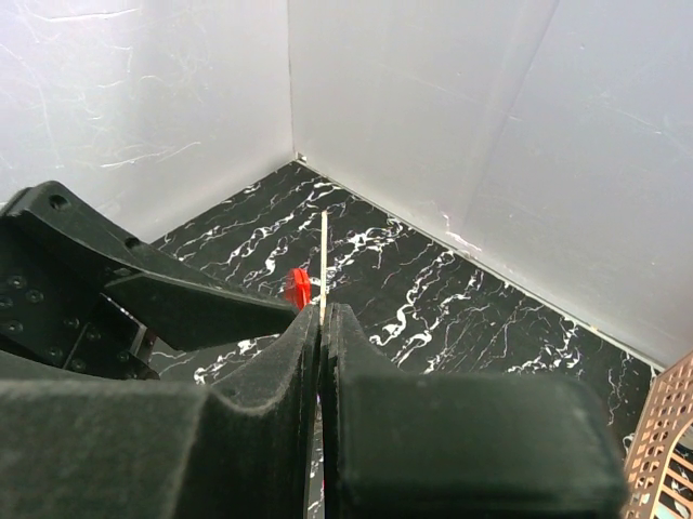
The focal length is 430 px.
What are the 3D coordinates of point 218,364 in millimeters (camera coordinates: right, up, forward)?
(-168, -132, 554)

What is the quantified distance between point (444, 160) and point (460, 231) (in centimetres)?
12.8

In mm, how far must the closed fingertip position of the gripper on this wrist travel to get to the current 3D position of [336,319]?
27

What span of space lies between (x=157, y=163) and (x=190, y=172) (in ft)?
0.220

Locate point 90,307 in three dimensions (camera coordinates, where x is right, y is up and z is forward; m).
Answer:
(-0.113, -0.019, 0.186)

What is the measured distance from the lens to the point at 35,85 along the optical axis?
48.7cm

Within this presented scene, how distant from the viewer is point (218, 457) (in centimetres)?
3.8

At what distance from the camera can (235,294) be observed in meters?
0.191

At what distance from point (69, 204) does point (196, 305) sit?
0.066m

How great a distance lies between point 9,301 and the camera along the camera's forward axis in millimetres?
149

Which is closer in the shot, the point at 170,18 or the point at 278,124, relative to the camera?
the point at 170,18

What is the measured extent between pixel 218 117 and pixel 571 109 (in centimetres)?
53.2

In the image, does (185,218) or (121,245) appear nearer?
(121,245)

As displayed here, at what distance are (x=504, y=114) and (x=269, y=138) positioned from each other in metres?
0.450

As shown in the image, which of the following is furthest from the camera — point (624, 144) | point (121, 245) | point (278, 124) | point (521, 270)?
point (278, 124)

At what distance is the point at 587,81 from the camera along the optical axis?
19.72 inches

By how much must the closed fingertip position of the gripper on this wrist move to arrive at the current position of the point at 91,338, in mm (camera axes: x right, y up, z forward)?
(-102, -16, 32)

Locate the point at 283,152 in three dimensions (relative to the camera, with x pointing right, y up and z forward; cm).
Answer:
(-13.3, 23.0, 88.4)

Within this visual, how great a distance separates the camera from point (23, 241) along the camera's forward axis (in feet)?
0.540

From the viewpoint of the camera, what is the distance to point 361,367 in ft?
0.284

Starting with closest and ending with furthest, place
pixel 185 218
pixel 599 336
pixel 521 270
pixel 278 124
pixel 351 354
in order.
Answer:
1. pixel 351 354
2. pixel 599 336
3. pixel 521 270
4. pixel 185 218
5. pixel 278 124

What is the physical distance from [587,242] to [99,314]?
0.611 metres

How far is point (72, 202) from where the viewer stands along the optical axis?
17.6 cm

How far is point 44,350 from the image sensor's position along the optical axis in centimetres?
14.8

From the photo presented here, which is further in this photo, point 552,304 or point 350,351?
point 552,304

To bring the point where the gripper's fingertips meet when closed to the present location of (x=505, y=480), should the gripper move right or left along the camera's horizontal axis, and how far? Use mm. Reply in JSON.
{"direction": "right", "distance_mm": 19}

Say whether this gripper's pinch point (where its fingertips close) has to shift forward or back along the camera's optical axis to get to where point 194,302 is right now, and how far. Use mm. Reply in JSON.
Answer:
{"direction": "forward", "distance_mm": 42}
